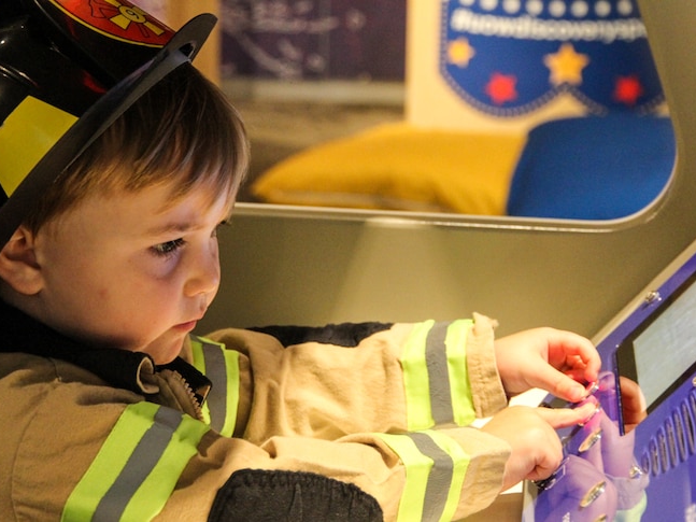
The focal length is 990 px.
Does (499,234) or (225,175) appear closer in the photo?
(225,175)

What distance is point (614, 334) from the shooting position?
77 cm

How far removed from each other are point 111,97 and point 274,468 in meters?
0.24

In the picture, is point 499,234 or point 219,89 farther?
point 499,234

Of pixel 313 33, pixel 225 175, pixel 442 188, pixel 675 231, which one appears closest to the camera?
pixel 225 175

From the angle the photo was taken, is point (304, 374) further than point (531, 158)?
No

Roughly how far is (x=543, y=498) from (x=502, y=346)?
0.49ft

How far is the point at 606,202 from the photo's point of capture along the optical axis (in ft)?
2.77

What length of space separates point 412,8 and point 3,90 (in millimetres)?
2243

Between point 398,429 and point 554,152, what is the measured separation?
661mm

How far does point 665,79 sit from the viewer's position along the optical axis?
0.71m

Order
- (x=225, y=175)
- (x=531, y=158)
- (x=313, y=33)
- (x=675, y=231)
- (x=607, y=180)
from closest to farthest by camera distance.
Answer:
(x=225, y=175) < (x=675, y=231) < (x=607, y=180) < (x=531, y=158) < (x=313, y=33)

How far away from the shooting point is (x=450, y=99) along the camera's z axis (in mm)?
2701

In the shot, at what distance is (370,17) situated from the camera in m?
2.81

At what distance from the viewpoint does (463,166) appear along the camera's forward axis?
233 centimetres

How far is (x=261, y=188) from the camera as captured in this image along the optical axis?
244 centimetres

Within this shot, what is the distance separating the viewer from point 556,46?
2.48m

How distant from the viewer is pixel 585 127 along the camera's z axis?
1.33m

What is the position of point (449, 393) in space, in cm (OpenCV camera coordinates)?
(8, 10, 78)

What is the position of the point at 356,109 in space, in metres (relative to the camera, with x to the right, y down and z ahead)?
(0.03, -0.45, 2.94)

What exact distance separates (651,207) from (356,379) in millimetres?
268

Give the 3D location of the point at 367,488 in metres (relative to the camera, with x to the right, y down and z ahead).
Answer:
(0.01, 0.14, 0.59)

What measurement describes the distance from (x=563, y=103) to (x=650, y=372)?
77.1 inches
